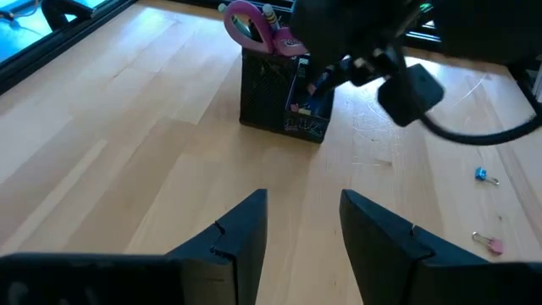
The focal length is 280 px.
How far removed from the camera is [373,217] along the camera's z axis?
0.255 ft

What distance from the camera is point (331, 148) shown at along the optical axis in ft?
1.078

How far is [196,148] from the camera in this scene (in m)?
0.307

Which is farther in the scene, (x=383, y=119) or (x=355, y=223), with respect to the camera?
(x=383, y=119)

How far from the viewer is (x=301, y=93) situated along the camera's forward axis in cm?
31.7

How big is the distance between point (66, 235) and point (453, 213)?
371 mm

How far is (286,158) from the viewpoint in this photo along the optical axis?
0.313m

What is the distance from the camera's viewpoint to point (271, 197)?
27.6 cm

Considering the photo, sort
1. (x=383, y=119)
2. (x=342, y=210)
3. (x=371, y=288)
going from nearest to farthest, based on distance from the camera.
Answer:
(x=371, y=288), (x=342, y=210), (x=383, y=119)

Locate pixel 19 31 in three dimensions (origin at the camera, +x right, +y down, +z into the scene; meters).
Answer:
(-1.734, -0.841, 1.855)

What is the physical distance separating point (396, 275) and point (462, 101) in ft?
1.508

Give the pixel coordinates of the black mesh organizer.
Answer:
[284, 97]

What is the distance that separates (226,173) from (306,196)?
0.087 metres

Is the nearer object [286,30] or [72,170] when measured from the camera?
[286,30]

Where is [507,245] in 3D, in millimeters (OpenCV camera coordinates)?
(232, 89, 269)

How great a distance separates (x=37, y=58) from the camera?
36.6cm

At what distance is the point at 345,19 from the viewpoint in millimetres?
184

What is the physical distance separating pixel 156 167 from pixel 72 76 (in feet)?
0.671
